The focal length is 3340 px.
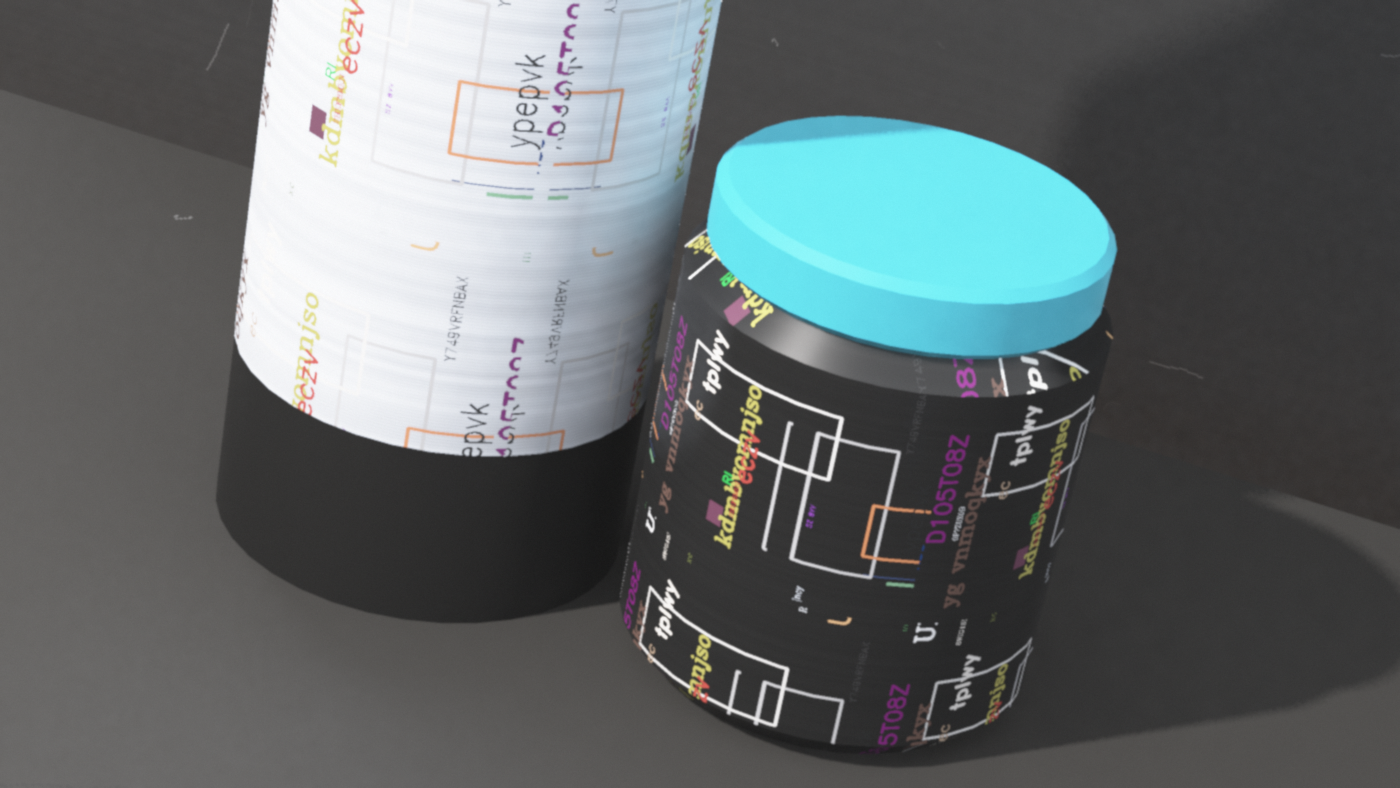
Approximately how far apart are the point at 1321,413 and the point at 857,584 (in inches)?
9.80

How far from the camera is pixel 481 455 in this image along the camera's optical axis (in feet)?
2.188

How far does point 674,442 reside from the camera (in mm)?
657

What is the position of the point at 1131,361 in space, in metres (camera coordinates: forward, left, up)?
(0.865, -0.112, 0.008)

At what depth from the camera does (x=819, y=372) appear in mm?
624

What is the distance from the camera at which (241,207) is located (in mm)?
838

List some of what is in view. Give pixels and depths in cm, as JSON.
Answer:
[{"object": "jar", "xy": [867, 432], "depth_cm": 62.7}]

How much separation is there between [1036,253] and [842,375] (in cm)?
4.7

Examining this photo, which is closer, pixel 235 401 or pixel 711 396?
pixel 711 396

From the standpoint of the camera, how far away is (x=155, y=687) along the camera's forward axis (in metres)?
0.647

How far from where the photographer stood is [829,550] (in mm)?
640

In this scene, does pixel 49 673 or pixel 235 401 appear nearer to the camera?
pixel 49 673

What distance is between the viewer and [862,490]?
0.633m

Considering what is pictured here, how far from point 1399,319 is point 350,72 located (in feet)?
1.040

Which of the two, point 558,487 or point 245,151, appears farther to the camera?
point 245,151

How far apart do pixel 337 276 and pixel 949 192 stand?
12.1 centimetres

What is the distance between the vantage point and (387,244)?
0.646m

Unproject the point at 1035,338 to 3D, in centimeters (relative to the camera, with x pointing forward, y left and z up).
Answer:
(62.9, -6.3, 1.0)
